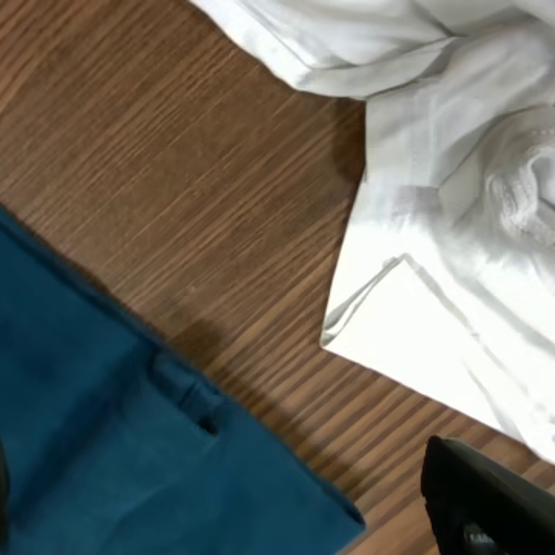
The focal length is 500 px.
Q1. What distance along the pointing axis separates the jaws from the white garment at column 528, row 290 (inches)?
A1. ~3.5in

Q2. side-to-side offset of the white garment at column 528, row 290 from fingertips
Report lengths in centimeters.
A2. right by 10.8cm

